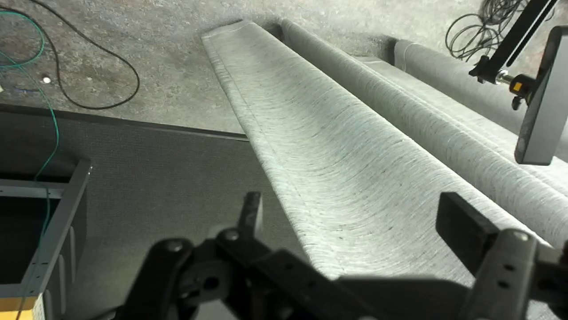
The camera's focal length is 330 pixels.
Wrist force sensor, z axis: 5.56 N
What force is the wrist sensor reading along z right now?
The wrist sensor reads 5.56 N along the z axis.
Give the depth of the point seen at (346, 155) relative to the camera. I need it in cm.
47.6
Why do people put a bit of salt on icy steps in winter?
Salt lowers the freezing point of water, so the ice melts and the steps are less slippery.
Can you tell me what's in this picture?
A black gripper is in front of long folds of light grey fabric, with a rough grey surface, some loose cables and a few pieces of equipment around it.
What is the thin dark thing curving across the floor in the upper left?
It's a black cable.
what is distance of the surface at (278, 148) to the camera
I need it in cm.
51.1
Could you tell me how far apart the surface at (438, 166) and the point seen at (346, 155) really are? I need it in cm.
12.7
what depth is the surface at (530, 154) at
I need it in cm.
43.5
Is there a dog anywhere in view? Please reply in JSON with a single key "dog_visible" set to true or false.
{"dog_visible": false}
